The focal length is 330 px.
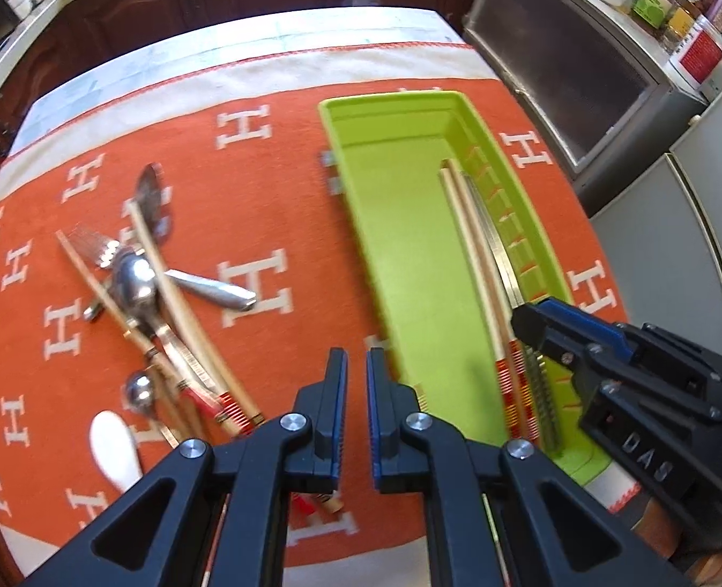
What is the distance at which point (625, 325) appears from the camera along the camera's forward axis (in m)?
0.125

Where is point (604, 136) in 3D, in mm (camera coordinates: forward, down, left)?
(474, -305, -497)

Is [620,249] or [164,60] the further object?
[620,249]

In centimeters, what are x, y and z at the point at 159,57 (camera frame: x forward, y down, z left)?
(28.2, -29.7, 26.2)

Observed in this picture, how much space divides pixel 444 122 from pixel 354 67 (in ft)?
0.406

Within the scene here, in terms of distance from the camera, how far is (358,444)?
0.187 m

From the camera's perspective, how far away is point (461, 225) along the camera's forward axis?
0.232 m

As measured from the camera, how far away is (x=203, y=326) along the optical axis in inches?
7.81

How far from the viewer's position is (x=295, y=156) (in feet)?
0.796

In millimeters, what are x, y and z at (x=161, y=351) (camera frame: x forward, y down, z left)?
(182, 40, 128)

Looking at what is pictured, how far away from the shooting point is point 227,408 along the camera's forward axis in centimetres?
17.3

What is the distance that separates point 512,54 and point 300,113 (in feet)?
2.387

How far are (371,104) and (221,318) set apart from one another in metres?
0.187

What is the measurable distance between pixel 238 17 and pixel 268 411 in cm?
88.2

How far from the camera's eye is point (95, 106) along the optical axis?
0.249 metres

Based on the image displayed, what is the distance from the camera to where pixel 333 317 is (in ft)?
0.686

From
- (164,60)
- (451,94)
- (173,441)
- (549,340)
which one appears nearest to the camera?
(549,340)

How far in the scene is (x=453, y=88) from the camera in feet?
0.953

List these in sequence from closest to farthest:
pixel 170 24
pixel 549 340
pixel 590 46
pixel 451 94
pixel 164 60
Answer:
1. pixel 549 340
2. pixel 451 94
3. pixel 164 60
4. pixel 590 46
5. pixel 170 24

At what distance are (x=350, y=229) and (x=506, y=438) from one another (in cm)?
18.3

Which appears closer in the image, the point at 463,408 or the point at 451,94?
the point at 463,408

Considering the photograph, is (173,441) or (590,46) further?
(590,46)

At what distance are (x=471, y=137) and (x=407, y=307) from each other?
0.474 feet
